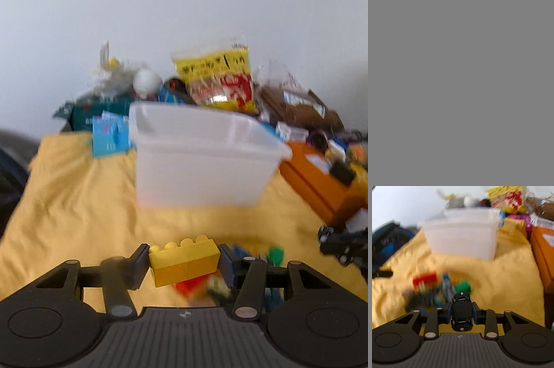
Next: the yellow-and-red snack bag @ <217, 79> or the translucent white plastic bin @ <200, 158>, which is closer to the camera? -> The translucent white plastic bin
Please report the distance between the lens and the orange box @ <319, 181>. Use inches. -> 16.6 inches
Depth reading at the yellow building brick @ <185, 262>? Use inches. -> 5.0 inches
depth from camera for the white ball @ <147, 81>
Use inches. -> 23.4 inches
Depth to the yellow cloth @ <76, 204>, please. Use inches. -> 12.6 inches
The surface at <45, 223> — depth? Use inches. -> 10.4 inches
